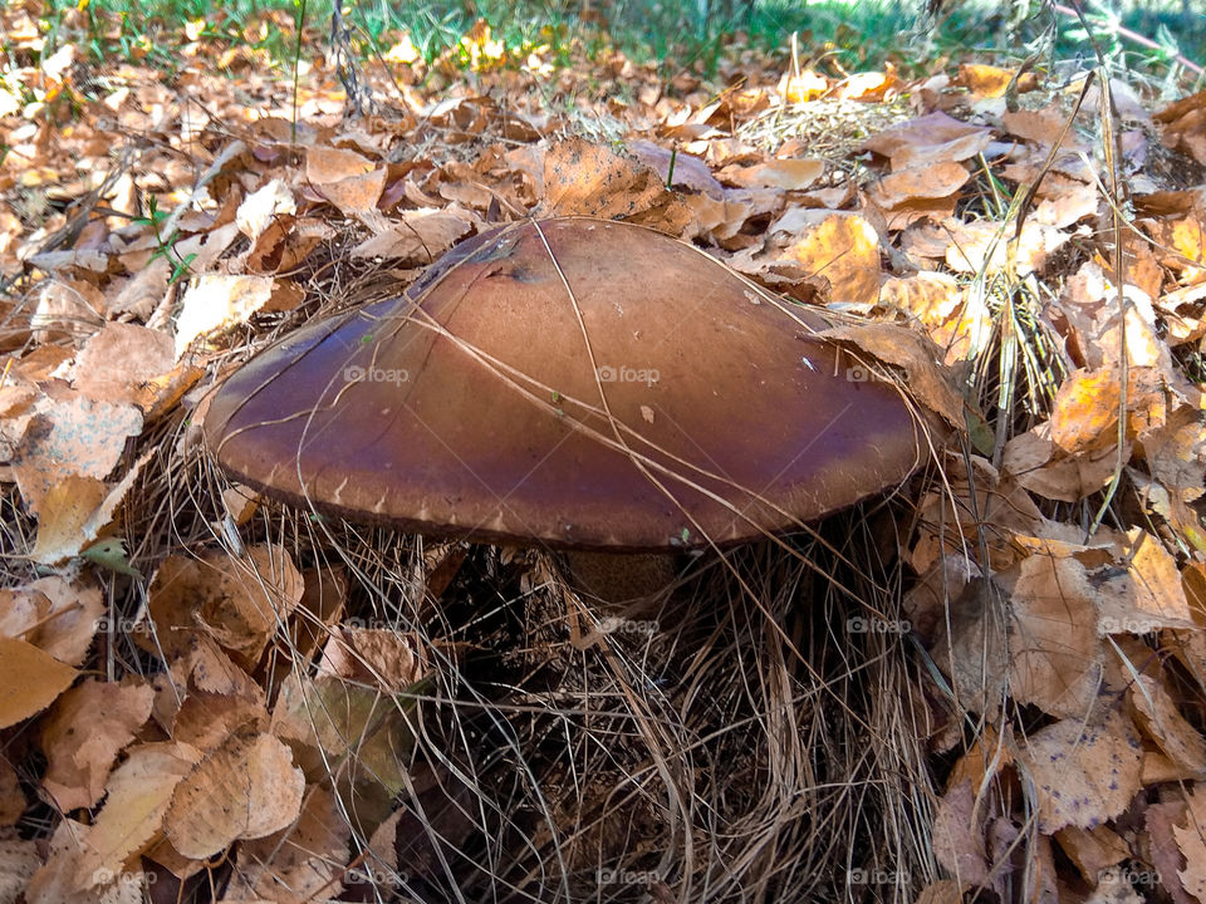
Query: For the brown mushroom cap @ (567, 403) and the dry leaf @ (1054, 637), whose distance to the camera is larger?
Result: My answer is the dry leaf.
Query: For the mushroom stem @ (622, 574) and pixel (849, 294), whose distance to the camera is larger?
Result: My answer is pixel (849, 294).
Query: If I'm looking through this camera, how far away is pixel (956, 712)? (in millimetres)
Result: 201 millimetres.
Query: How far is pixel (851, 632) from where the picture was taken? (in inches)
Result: Around 8.7 inches.
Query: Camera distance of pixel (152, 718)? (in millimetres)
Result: 208 millimetres from the camera.
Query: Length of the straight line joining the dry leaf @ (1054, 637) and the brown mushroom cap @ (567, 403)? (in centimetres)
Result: About 12.4 centimetres apart.
